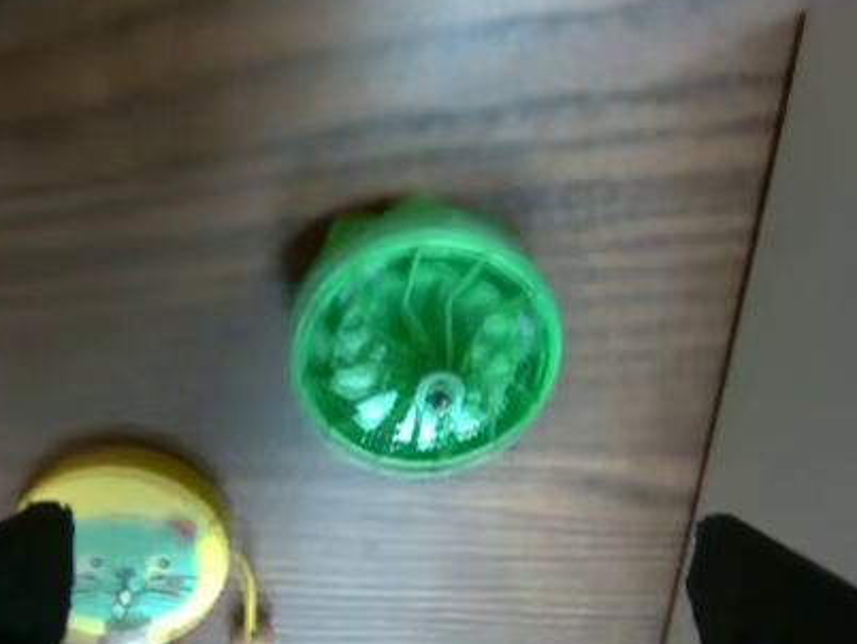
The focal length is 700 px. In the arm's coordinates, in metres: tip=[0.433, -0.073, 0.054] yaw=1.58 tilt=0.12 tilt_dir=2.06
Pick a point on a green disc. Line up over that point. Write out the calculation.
Green disc: pixel (429, 329)
Spot straight below the gripper: (361, 391)
Offset right in the picture ~ 0.012 m
Offset up in the picture ~ 0.012 m
Picture right, in the arm's axes = (cos(yaw), sin(yaw)) = (cos(1.58), sin(1.58)) = (-0.009, 1.000)
Picture up, in the arm's axes = (-sin(yaw), cos(yaw)) = (-1.000, -0.009)
Move = offset right * picture right + offset up * picture up = 0.012 * (-0.009, 1.000) + 0.012 * (-1.000, -0.009) = (-0.012, 0.012) m
Target = tip + move = (0.433, -0.073) + (-0.012, 0.012) = (0.421, -0.061) m
Length of the move = sqrt((-0.012)**2 + 0.012**2) = 0.017 m
Lined up before moving (within 0.02 m)? 0.017 < 0.02, so yes
